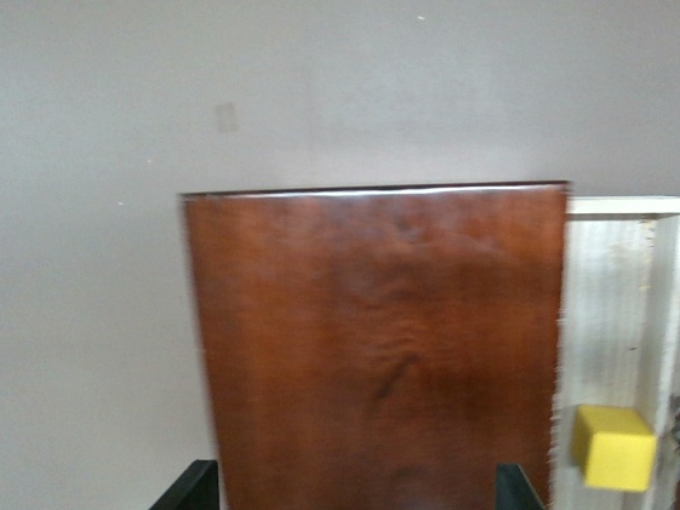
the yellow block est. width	63 mm
